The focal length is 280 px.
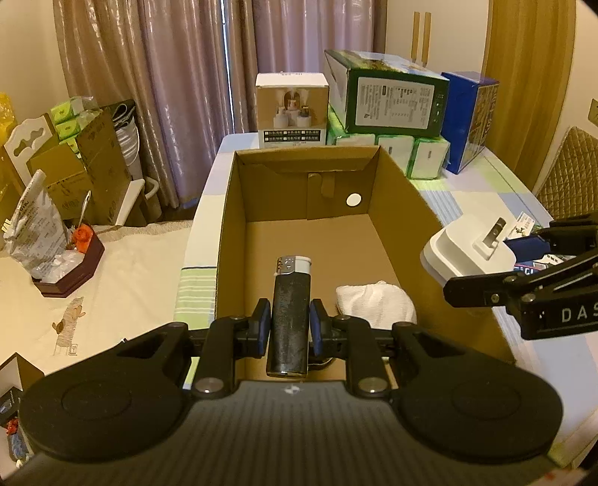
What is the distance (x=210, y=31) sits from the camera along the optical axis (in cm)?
108.4

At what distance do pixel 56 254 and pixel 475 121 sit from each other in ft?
3.98

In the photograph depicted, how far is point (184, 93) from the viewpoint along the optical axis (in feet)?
4.31

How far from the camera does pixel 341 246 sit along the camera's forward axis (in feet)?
1.36

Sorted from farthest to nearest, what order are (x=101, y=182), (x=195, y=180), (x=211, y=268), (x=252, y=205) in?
(x=195, y=180), (x=101, y=182), (x=252, y=205), (x=211, y=268)

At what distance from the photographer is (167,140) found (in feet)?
4.75

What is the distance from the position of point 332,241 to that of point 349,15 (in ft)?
4.47

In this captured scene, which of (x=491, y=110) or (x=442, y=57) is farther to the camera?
(x=442, y=57)

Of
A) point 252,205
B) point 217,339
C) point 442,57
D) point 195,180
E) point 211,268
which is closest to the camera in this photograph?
point 217,339

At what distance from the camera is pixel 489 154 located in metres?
0.67

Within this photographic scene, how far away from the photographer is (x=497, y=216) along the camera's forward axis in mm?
464

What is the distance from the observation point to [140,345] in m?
0.08

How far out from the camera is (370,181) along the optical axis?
0.42m

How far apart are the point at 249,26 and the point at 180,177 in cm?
98.0

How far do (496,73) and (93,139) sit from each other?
4.624 feet

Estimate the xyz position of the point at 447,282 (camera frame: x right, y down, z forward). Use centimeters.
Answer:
(9.6, 2.8, 15.1)

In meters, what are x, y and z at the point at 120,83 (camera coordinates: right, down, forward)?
(-0.967, -0.866, 1.179)

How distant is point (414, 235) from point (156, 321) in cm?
60.8

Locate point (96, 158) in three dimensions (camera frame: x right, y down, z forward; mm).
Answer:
(-751, -304, 854)

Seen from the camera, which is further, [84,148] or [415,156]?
[84,148]

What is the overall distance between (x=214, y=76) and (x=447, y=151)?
1266mm

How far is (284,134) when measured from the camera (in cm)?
51.3

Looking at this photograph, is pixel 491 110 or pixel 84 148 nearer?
pixel 491 110
